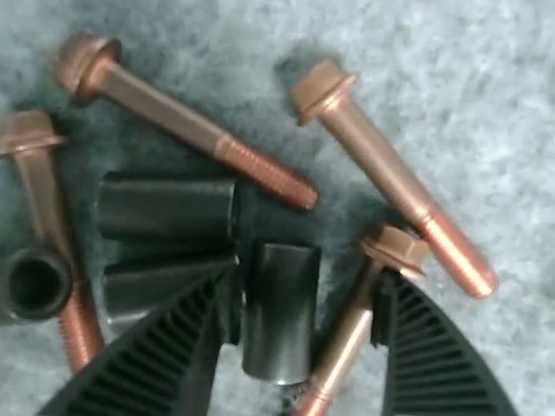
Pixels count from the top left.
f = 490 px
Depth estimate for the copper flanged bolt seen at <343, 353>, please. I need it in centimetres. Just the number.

12.9

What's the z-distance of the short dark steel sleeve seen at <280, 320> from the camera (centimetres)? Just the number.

12.2

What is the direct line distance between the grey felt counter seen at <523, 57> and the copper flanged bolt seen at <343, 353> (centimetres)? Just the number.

8.9

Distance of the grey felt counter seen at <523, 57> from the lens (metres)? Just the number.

0.126

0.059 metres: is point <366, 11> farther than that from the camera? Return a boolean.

True

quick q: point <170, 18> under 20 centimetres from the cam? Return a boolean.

True

